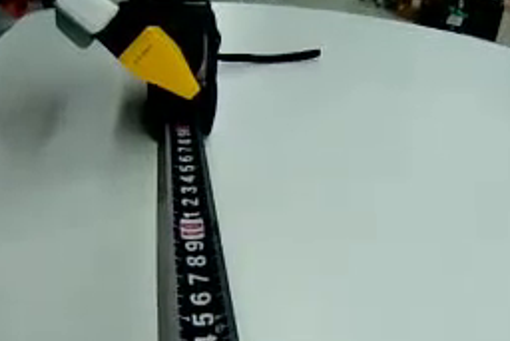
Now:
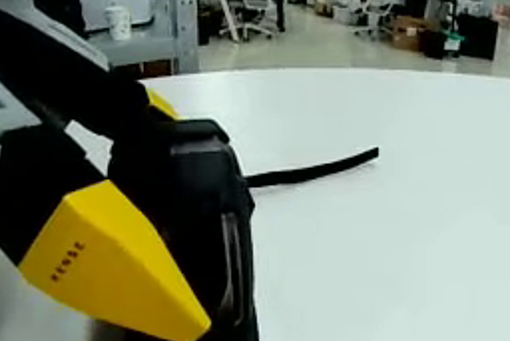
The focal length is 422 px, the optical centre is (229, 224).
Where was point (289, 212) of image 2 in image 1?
[248, 79]
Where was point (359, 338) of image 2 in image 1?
[276, 133]
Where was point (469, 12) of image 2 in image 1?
out of view
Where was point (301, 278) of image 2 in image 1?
[247, 107]
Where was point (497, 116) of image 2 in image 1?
[437, 55]
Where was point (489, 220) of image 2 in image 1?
[392, 102]
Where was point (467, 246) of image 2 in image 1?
[367, 110]
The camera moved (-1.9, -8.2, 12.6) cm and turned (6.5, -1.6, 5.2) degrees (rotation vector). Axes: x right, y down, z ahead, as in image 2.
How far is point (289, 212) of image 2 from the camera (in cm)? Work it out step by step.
In image 1: (248, 79)
Lens distortion: too large to triangulate
Estimated depth ~ 24.8 cm
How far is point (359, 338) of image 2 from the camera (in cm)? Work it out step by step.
In image 1: (276, 133)
Lens distortion: too large to triangulate
Estimated depth ~ 17.0 cm
